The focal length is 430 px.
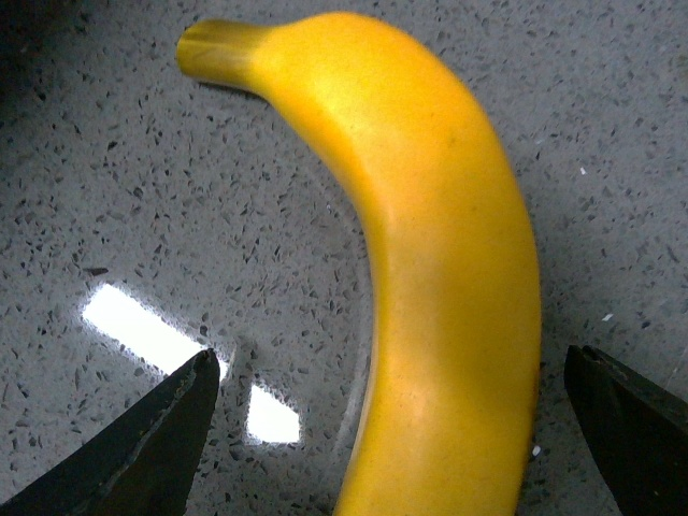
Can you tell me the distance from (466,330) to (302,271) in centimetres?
5.7

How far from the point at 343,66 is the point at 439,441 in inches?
3.23

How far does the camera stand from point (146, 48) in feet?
0.440

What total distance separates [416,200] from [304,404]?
0.220 ft

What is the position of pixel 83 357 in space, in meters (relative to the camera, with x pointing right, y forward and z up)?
(-0.073, 0.118, -0.026)

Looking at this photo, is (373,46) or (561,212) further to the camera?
(561,212)

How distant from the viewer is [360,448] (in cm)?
9.0

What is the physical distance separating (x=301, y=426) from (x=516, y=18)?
0.146m

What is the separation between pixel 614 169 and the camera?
0.134m

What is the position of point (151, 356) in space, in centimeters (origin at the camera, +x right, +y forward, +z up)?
(-5.4, 11.9, -2.6)

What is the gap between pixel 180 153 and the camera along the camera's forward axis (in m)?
0.130

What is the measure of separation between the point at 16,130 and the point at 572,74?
0.575ft

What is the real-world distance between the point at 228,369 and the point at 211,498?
0.034 meters

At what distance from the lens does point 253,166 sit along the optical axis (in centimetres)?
13.0

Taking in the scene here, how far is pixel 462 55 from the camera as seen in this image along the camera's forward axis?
0.455ft

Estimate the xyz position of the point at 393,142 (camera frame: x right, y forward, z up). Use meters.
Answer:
(0.010, 0.090, 0.026)

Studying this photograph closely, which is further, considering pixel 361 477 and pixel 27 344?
pixel 27 344

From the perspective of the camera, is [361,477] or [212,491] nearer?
[361,477]

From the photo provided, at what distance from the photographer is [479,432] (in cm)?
8.1

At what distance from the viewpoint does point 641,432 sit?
0.078m

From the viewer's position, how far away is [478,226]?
3.40 inches
